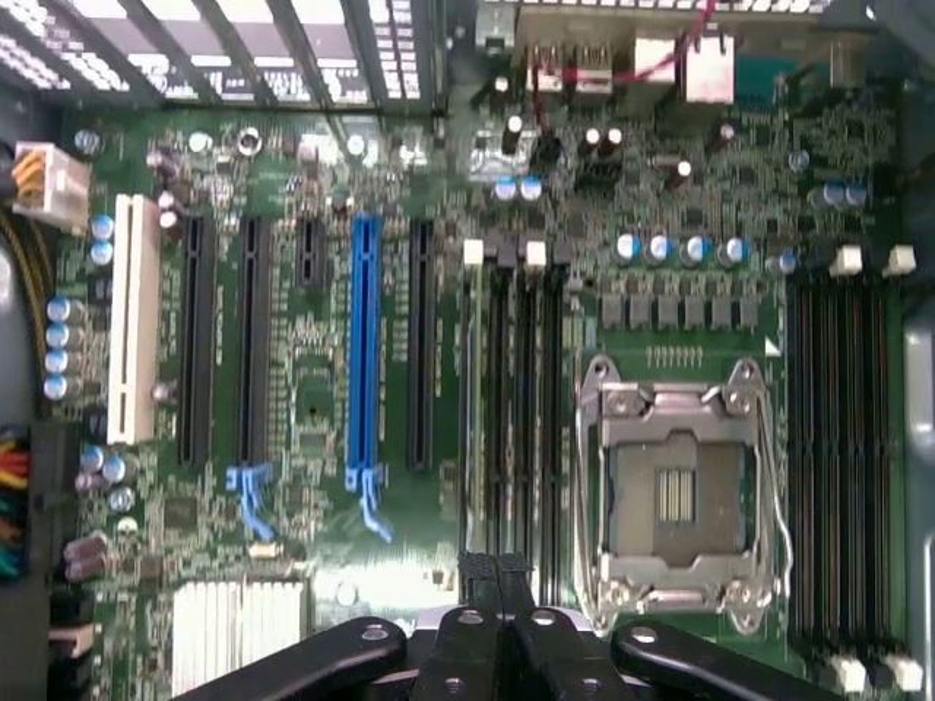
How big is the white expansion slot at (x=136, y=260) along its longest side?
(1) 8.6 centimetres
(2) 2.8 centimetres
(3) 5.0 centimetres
1
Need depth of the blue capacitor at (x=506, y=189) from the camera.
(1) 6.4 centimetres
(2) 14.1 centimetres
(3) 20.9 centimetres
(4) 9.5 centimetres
3
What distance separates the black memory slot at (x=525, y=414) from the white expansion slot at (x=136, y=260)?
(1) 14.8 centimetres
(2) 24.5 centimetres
1
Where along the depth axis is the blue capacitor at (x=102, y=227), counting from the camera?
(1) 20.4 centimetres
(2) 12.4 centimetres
1
